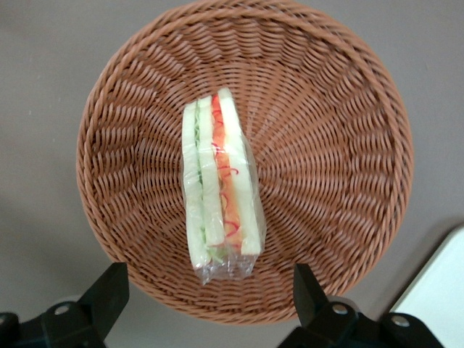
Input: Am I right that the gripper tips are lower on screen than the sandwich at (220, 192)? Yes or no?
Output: Yes
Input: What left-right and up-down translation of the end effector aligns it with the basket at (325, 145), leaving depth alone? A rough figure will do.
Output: 4 inches to the right, then 3 inches up
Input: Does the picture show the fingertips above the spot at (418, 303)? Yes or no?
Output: Yes
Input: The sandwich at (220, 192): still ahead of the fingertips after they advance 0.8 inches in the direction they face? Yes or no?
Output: Yes
